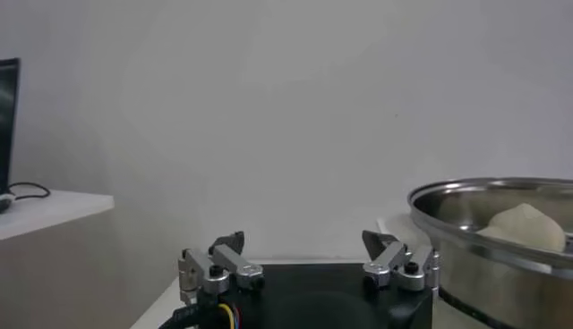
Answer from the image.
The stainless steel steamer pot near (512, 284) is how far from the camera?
The depth of the stainless steel steamer pot near (512, 284) is 21.2 centimetres.

